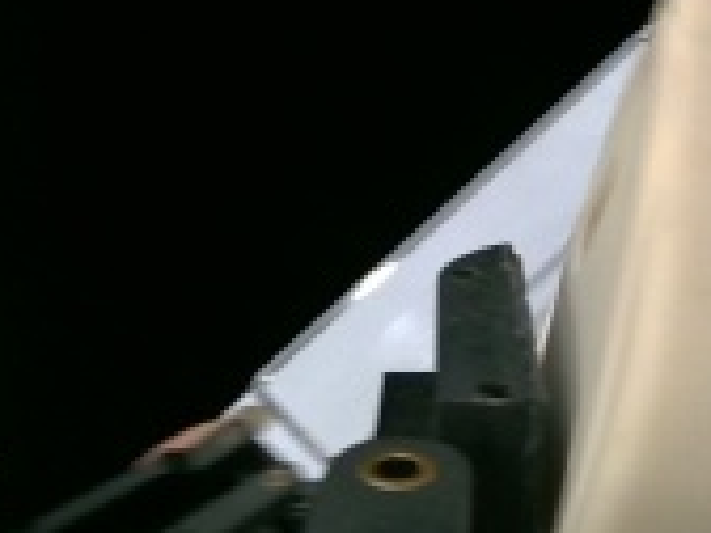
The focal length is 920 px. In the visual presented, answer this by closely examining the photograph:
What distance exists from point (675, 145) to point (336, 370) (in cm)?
42.6

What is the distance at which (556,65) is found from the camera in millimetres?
1244

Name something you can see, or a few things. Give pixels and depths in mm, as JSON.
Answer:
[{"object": "phone case", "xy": [683, 374], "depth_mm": 62}]

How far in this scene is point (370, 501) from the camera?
69mm

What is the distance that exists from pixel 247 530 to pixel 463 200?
400 millimetres

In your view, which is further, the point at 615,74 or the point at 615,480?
the point at 615,74

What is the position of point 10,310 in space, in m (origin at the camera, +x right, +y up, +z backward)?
(-0.337, -0.044, -0.962)

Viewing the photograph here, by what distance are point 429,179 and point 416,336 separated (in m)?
0.705

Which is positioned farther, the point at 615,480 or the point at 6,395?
the point at 6,395

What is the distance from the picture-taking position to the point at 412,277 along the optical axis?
534 millimetres

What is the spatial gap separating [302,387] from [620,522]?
446 mm

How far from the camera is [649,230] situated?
6.9 cm

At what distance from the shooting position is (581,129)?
56.5cm

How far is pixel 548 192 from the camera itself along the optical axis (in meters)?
0.525

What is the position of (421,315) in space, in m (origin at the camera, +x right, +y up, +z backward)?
(0.037, -0.026, -0.495)

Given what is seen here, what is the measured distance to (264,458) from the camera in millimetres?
224

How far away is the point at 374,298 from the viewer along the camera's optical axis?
535mm
